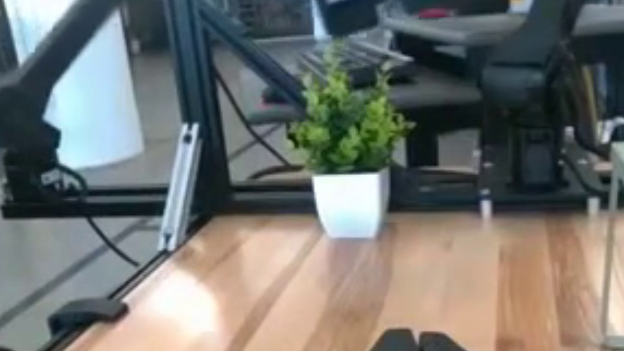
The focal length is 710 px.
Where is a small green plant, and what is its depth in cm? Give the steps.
Location: (352, 129)
Endpoints: (309, 105), (396, 145)
Size in pixels = √((396 - 309)² + (145 - 105)²) = 96 px
True size ≈ 8.9 cm
Distance from the camera = focal length · true size / size in pixels = 710 · 8.9 / 96 = 65.8 cm
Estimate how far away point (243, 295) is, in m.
0.594
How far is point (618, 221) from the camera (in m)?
0.681
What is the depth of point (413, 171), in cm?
80.1
